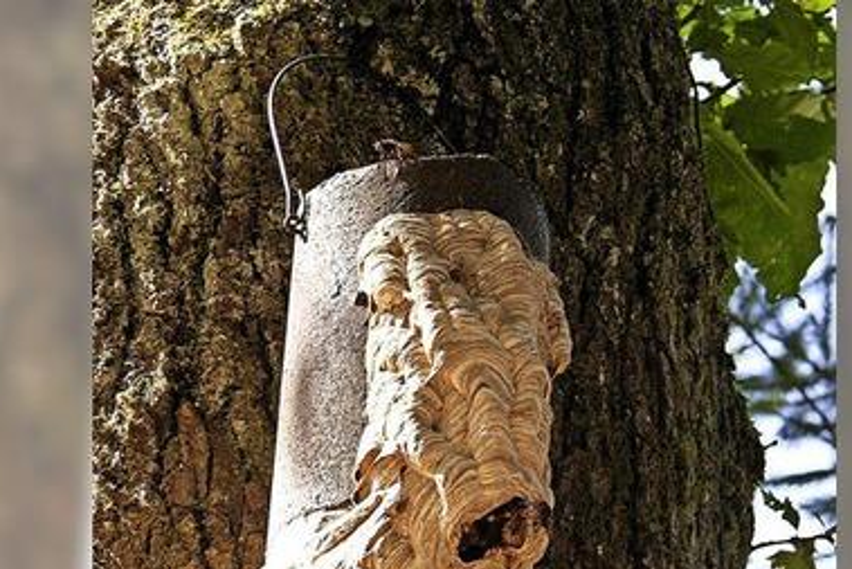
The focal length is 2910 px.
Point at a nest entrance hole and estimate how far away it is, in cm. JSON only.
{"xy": [502, 529], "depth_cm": 174.4}
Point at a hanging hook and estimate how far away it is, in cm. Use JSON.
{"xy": [275, 142], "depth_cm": 207.0}
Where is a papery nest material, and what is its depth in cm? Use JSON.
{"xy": [414, 525], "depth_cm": 172.9}
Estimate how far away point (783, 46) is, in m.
2.91
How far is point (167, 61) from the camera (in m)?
2.19
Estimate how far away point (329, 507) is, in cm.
180.5
